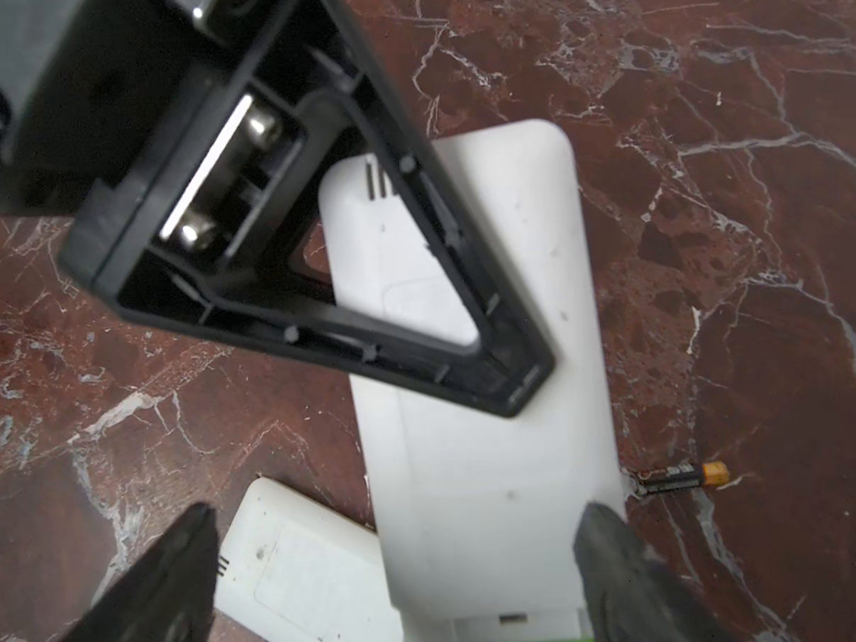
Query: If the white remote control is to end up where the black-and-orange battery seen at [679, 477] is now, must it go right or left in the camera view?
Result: right
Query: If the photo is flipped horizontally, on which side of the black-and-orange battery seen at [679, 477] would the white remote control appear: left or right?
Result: right
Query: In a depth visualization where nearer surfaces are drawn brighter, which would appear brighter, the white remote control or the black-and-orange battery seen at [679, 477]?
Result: the white remote control
